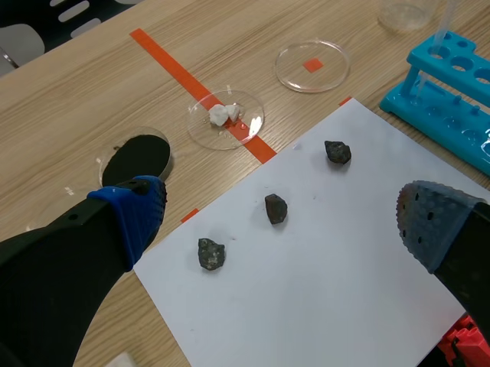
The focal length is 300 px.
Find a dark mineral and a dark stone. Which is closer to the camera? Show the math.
Dark mineral: pixel (338, 151), depth ≈ 29.3 cm
Dark stone: pixel (211, 254), depth ≈ 25.8 cm
Compare the depths: 25.8 < 29.3
Closer: dark stone
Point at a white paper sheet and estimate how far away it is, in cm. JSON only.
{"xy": [324, 288], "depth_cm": 25.1}
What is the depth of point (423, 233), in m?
0.10
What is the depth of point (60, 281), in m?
0.07
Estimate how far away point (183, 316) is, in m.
0.25
